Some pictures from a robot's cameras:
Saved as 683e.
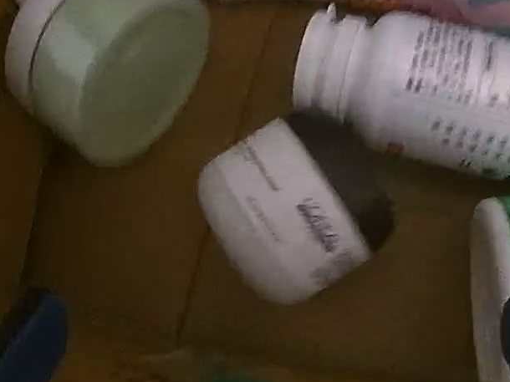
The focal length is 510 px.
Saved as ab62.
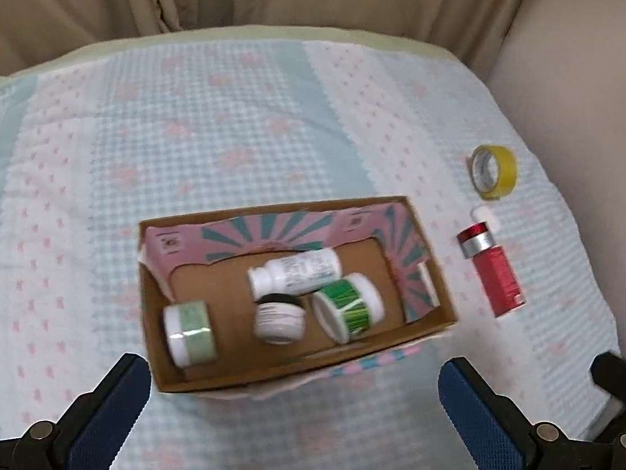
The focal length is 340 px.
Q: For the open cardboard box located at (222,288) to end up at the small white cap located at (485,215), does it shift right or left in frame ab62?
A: Right.
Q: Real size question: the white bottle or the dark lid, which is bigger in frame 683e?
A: The white bottle.
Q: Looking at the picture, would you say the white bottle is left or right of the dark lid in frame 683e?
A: Right.
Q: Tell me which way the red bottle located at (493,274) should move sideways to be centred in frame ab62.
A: Left.
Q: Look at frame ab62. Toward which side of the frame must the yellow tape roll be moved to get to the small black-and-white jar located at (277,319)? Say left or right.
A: Left.
